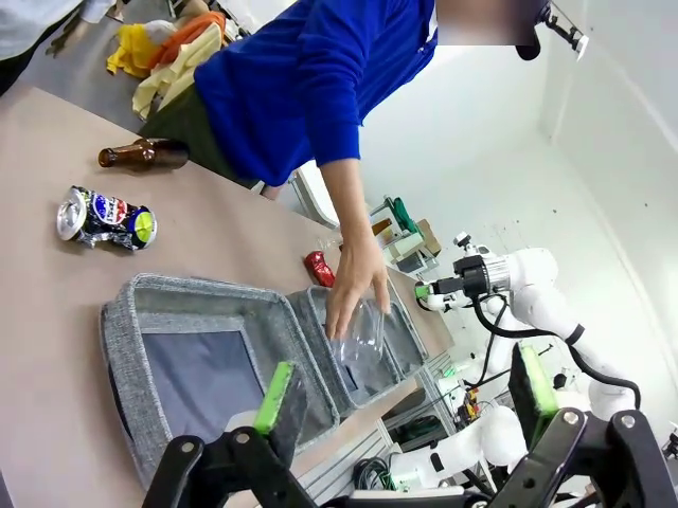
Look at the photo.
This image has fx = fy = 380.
I want to know how far point (321, 34) is from the camera.
(A) 33cm
(B) 56cm
(C) 20cm
Answer: (B)
Would you say point (537, 304) is behind point (558, 109), depth-wise, from the camera's view?
(A) Yes
(B) No
Answer: (B)
Identify whichever of point (576, 429) and point (186, 392) lies farther from the camera.
(A) point (186, 392)
(B) point (576, 429)
Answer: (A)
What's the camera's distance to point (471, 337)?
(A) 3296cm
(B) 720cm
(C) 1541cm
(D) 337cm
Answer: (D)
